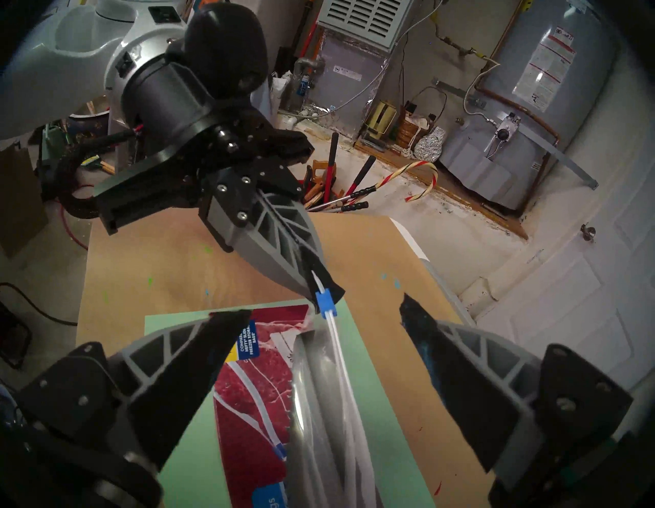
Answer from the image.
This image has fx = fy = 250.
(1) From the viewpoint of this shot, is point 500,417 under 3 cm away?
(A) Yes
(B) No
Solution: (B)
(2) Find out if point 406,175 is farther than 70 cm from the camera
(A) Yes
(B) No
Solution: (A)
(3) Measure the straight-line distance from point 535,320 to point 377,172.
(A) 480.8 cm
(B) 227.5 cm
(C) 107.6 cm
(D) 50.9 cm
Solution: (C)
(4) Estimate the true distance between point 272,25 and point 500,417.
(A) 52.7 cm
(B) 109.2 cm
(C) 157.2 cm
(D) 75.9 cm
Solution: (C)
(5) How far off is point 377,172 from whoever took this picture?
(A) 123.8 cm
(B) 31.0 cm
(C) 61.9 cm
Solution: (A)
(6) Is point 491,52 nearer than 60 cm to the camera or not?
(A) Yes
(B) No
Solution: (B)
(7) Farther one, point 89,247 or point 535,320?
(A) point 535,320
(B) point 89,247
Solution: (A)
